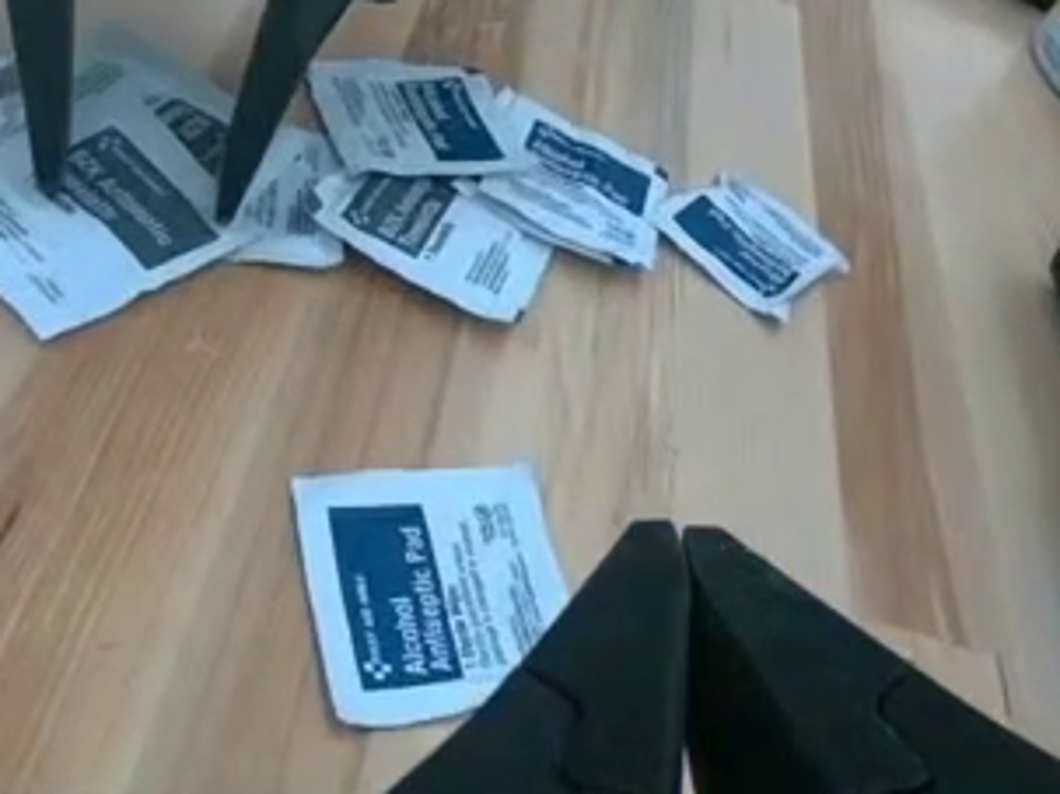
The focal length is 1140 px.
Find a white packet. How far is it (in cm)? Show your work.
Position in the image: (435, 575)
Edge pixels: (313, 608), (558, 567)
Apparent span = √((558 − 313)² + (608 − 567)²) = 248 px
Actual span ≈ 4.9 cm
Distance = focal length × actual span / apparent span = 1140 × 4.9 / 248 = 22.5 cm
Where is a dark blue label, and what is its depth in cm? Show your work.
Position in the image: (379, 533)
Edge pixels: (377, 507), (412, 682)
Apparent span = √((412 − 377)² + (682 − 507)²) = 178 px
Actual span ≈ 3.5 cm
Distance = focal length × actual span / apparent span = 1140 × 3.5 / 178 = 22.4 cm
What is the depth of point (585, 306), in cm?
28.1
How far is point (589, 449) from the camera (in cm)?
25.1
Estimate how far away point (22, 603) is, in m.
0.183
